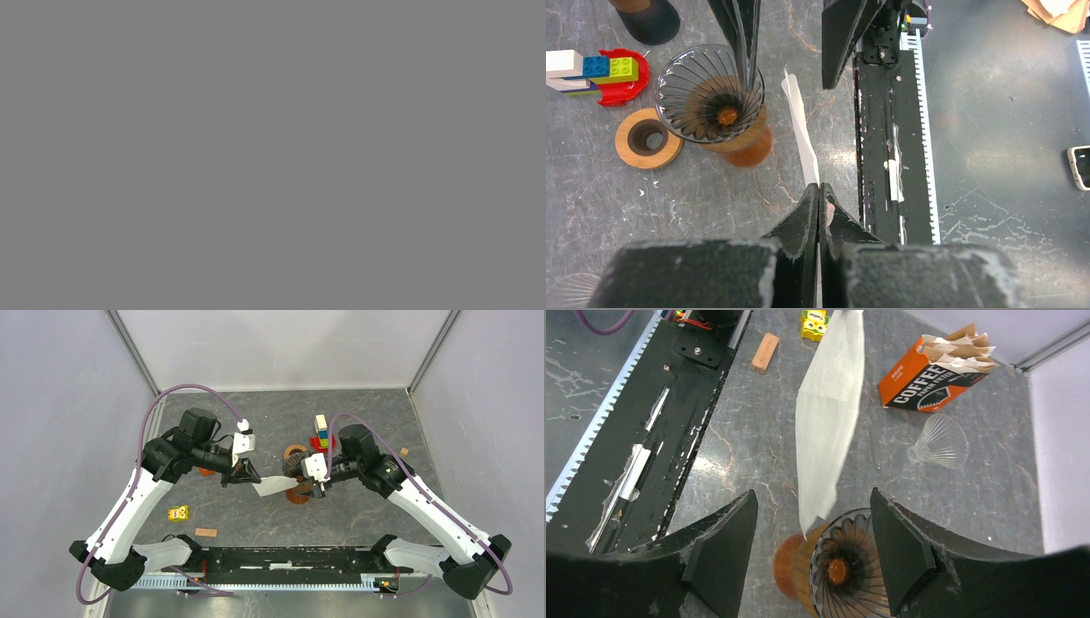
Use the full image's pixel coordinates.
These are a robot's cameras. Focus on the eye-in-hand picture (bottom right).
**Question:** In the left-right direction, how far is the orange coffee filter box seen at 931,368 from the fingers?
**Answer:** 17.9 centimeters to the right

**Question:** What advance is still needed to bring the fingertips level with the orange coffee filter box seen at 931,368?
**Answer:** 30.3 centimeters

